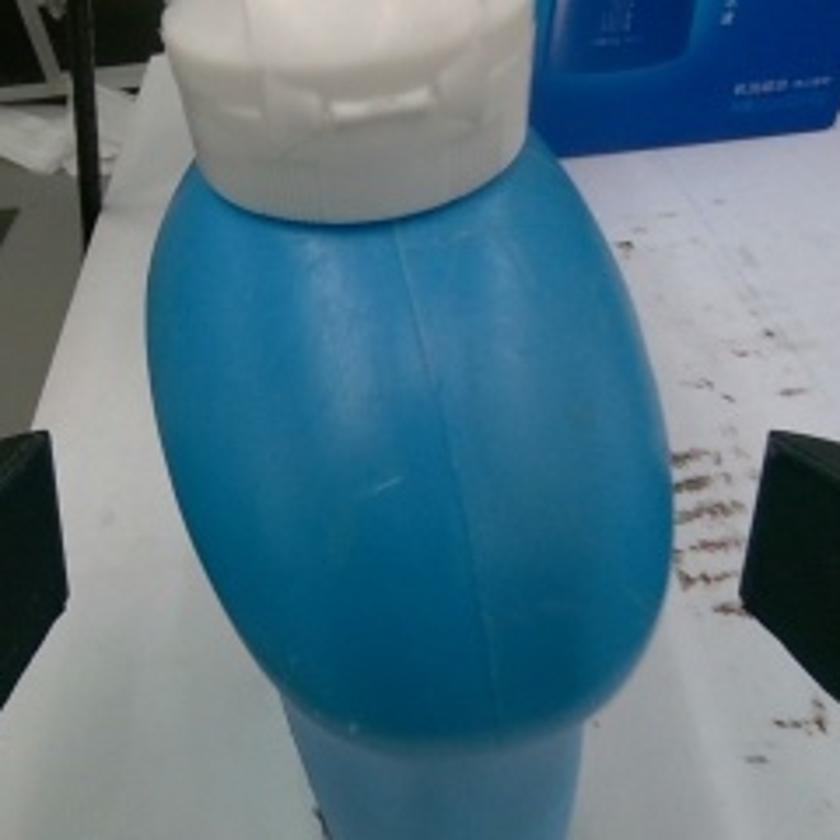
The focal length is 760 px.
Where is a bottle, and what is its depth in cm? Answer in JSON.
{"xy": [407, 474], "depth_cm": 6.1}
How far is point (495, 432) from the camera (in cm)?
6.2
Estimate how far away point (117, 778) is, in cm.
20.7
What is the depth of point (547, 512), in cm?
6.2
